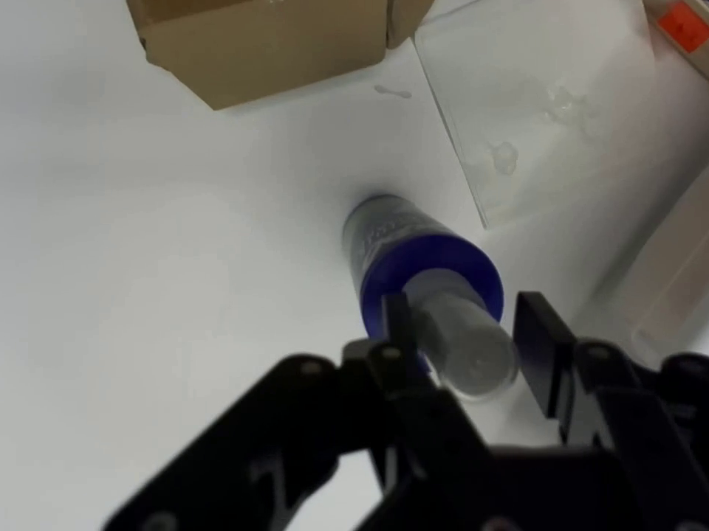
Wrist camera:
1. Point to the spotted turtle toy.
no spotted turtle toy in this image
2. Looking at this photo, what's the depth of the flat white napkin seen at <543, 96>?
313 millimeters
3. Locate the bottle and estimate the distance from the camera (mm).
<429, 255>, 191 millimeters
